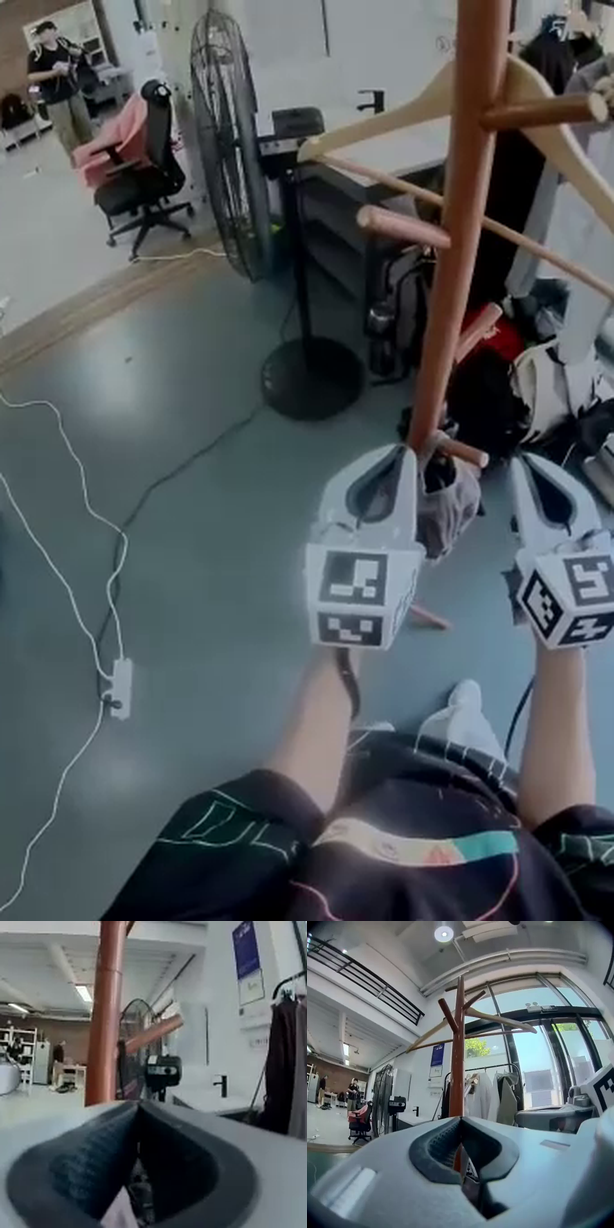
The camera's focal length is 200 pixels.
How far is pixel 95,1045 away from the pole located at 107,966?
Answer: 0.09 m
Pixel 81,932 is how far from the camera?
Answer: 1.61 m
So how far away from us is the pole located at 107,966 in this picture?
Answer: 0.20 m
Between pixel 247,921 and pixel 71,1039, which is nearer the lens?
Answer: pixel 247,921
